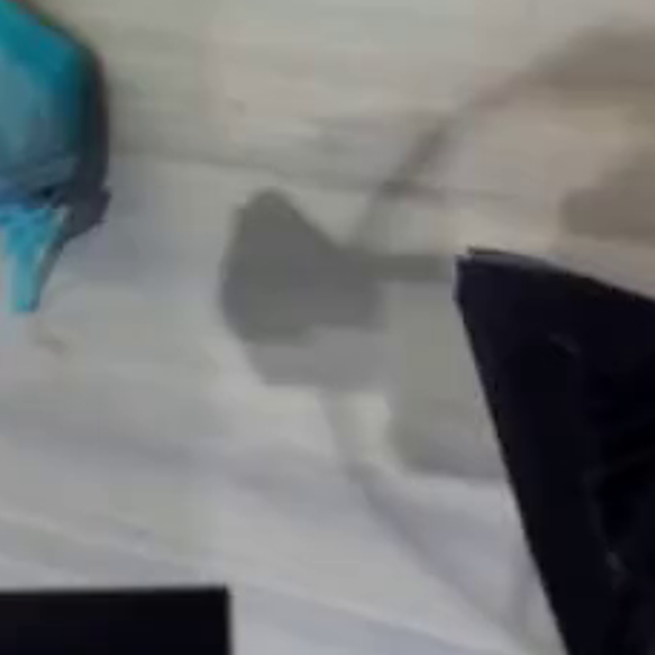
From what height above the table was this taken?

350 mm.

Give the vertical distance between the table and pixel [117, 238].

0 mm.

